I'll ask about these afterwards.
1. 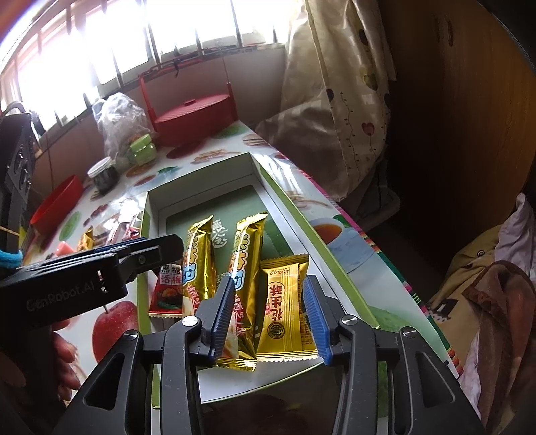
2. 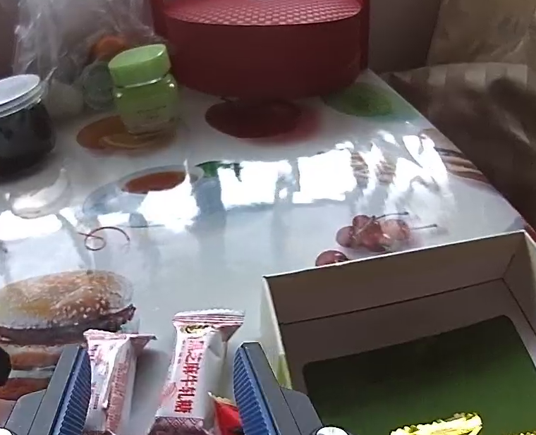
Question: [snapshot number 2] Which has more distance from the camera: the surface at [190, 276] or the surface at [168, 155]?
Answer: the surface at [168, 155]

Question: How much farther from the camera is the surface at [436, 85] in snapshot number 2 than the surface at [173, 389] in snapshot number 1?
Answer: 0.54 m

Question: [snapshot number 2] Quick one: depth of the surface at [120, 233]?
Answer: 0.25 m

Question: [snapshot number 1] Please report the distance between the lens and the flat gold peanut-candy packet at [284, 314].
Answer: 0.13 m

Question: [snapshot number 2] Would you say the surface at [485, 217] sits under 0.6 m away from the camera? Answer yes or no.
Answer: yes

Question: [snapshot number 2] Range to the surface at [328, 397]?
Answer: 0.17 m

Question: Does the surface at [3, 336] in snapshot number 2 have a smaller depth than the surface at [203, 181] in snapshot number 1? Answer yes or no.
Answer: yes

